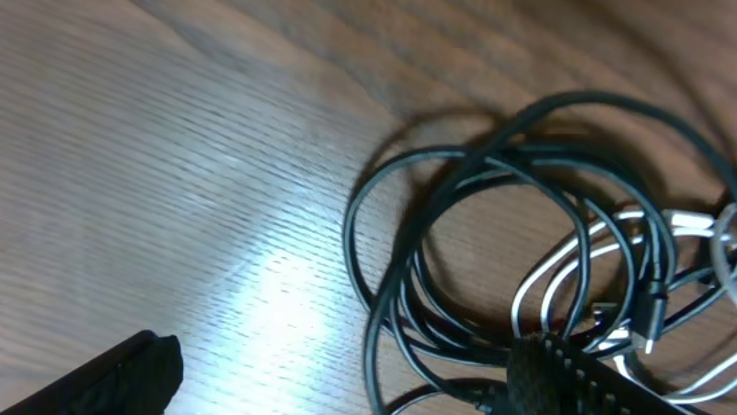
pixel 553,232 or pixel 636,19 nearer camera: pixel 636,19
